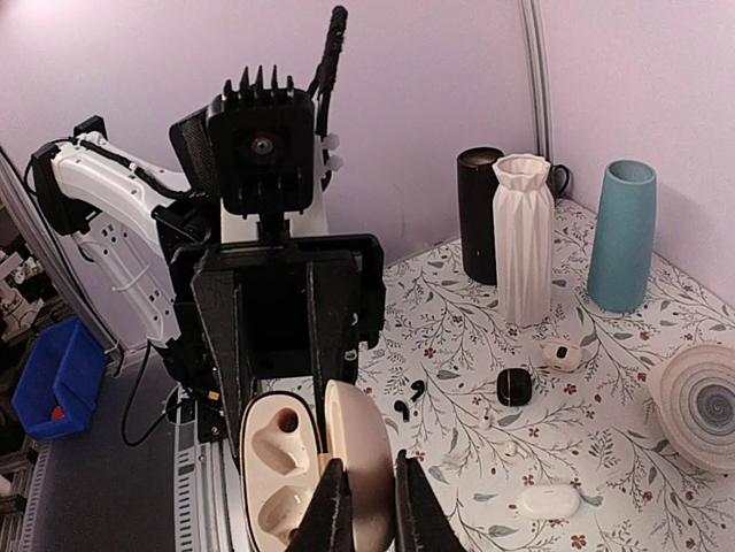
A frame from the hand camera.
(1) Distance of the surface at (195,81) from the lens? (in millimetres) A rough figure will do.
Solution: The camera sees the surface at (195,81) at a depth of 527 mm.
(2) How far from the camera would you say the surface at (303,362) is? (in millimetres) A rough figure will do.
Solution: The range from the camera to the surface at (303,362) is 188 mm.
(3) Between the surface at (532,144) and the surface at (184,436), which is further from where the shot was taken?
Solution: Between the surface at (184,436) and the surface at (532,144), the more distant from the lens is the surface at (532,144).
